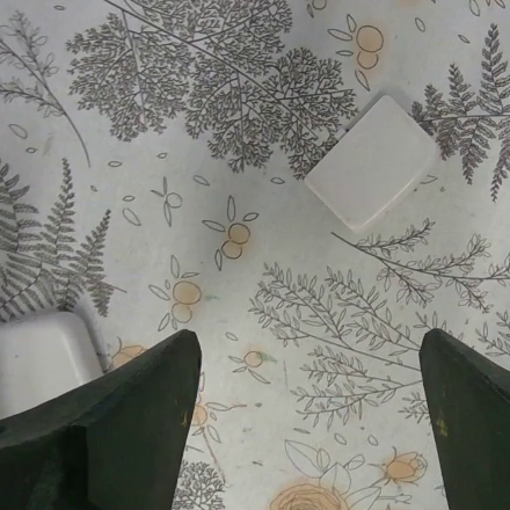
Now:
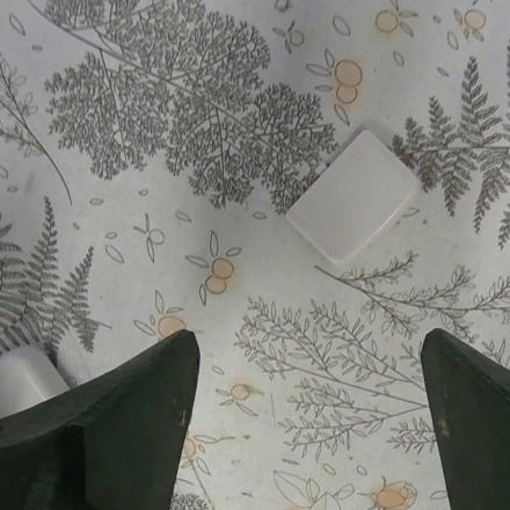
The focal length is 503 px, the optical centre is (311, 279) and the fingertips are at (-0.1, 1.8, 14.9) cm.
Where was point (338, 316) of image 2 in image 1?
[353, 283]
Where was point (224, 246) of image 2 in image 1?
[241, 210]
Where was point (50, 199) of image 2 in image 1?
[68, 161]
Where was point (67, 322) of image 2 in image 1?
[82, 286]
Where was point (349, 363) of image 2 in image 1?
[363, 331]
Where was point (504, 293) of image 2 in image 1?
out of view
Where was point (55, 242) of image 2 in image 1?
[72, 205]
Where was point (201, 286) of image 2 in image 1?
[217, 251]
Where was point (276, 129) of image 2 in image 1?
[296, 93]
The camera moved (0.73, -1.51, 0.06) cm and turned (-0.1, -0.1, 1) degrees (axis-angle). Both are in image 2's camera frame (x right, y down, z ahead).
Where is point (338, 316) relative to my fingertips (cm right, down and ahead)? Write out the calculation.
Same point in image 1: (353, 283)
Lens distortion: small
Without the rotation = (353, 283) rotated by (0.1, 0.1, -1) degrees = (354, 281)
Shift in y = 281 - 316 = -35 px
Pixels from centre = 281 - 279 = 2 px
Depth = (focal length × move down - pixels from centre × move ahead) / shift = (503 × (-1.51) - 2 × 0.06) / (-35) = (-759.53 - 0.12) / (-35) = -759.65 / (-35) = 21.7 cm
Right of the camera = (x - centre x) × depth / focal length = (338 - 311) × 21.7 / 503 = 1.2 cm
Down from the camera = (y - centre y) × depth / focal length = (316 - 279) × 21.7 / 503 = 1.6 cm
From the fingertips = (right, down, depth) - fingertips = (1.2, 1.6, 21.7) - (-0.1, 1.8, 14.9) = (1.3, -0.2, 6.8) cm
Between the fingers? no
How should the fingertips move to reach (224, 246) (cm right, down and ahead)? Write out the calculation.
Same point in image 1: (241, 210)
Lens distortion: small
Without the rotation = (241, 210) rotated by (0.1, 0.1, -1) degrees = (241, 210)
Shift in y = 210 - 246 = -36 px
Pixels from centre = 210 - 279 = -69 px
Depth = (focal length × move down - pixels from centre × move ahead) / shift = (503 × (-1.51) - (-69) × 0.06) / (-36) = (-759.53 - (-4.14)) / (-36) = -755.39 / (-36) = 21.0 cm
Right of the camera = (x - centre x) × depth / focal length = (224 - 311) × 21.0 / 503 = -3.6 cm
Down from the camera = (y - centre y) × depth / focal length = (246 - 279) × 21.0 / 503 = -1.4 cm
From the fingertips = (right, down, depth) - fingertips = (-3.6, -1.4, 21.0) - (-0.1, 1.8, 14.9) = (-3.5, -3.2, 6.1) cm
Between the fingers? no
